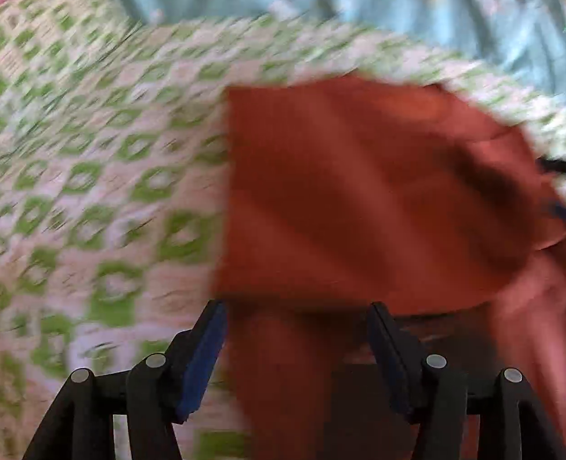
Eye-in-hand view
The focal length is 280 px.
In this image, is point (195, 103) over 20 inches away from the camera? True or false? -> false
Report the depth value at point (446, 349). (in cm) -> 14.5 centimeters, roughly.
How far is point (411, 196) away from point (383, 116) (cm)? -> Close to 13.3 centimeters.
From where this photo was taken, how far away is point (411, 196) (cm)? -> I'd say 22.4 centimeters.
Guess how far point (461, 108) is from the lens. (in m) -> Roughly 0.333 meters.
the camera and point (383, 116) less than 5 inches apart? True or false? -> false
